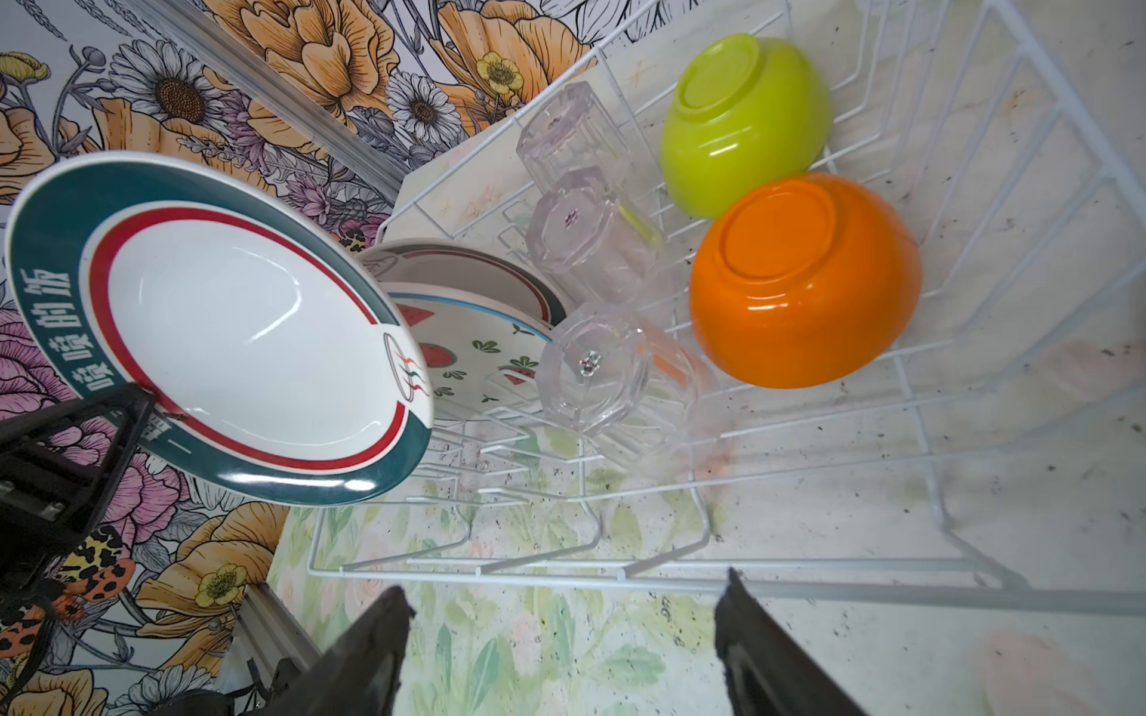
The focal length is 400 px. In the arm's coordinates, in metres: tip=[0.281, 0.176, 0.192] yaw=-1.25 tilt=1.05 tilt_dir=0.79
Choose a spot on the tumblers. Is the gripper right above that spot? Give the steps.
Tumblers: at (590, 372)
Spot straight below the gripper: (758, 585)
Gap right in the picture ≈ -0.033 m
Gap up in the picture ≈ 0.092 m
Picture right, in the arm's axes = (cos(yaw), sin(yaw)) = (cos(-1.25), sin(-1.25)) = (0.315, -0.949)
Picture up, in the arm's axes = (-sin(yaw), cos(yaw)) = (0.949, 0.315)
Move = gap right × picture right + gap up × picture up = -0.033 × (0.315, -0.949) + 0.092 × (0.949, 0.315) = (0.077, 0.060) m
Goal = tip + move = (0.281, 0.176) + (0.077, 0.060) = (0.358, 0.236) m
Distance to move = √(0.077² + 0.060²) = 0.098 m
Lined up (within 0.02 m)? 0.098 ≥ 0.02, so no
